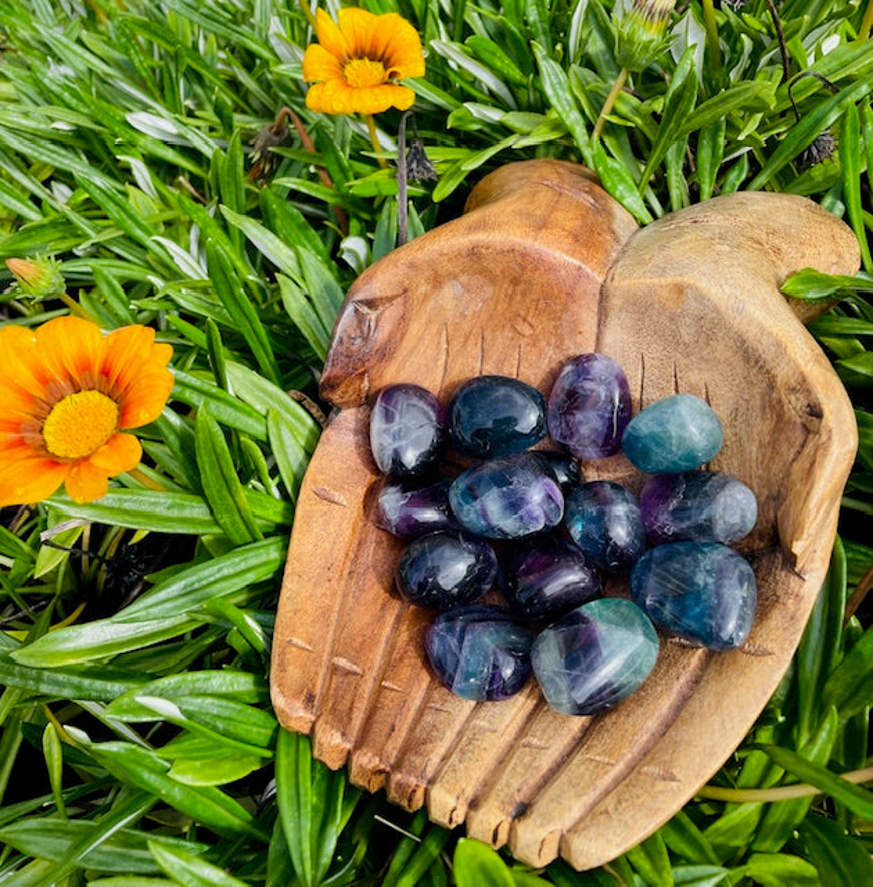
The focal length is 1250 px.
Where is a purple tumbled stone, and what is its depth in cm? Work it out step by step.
Location: (697, 507)
Opposite edges: (640, 506), (757, 509)
Apparent size = √((757 - 640)² + (509 - 506)²) = 117 px
Actual size ≈ 3.1 cm
Distance from the camera = focal length · actual size / apparent size = 1250 · 3.1 / 117 = 33.1 cm
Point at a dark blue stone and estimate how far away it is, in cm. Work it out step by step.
Location: (697, 592)
Opposite edges: (636, 564), (754, 617)
Apparent size = √((754 - 636)² + (617 - 564)²) = 129 px
Actual size ≈ 3.2 cm
Distance from the camera = focal length · actual size / apparent size = 1250 · 3.2 / 129 = 31.0 cm
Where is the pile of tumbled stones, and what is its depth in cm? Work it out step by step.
Location: (561, 531)
Opposite edges: (373, 456), (753, 603)
Apparent size = √((753 - 373)² + (603 - 456)²) = 407 px
Actual size ≈ 11.1 cm
Distance from the camera = focal length · actual size / apparent size = 1250 · 11.1 / 407 = 34.1 cm
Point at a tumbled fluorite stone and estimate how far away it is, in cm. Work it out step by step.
Location: (595, 656)
Opposite edges: (542, 690), (649, 620)
Apparent size = √((649 - 542)² + (690 - 620)²) = 128 px
Actual size ≈ 3.2 cm
Distance from the camera = focal length · actual size / apparent size = 1250 · 3.2 / 128 = 31.2 cm
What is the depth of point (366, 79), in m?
0.403
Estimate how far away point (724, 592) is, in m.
0.307
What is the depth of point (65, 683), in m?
0.360
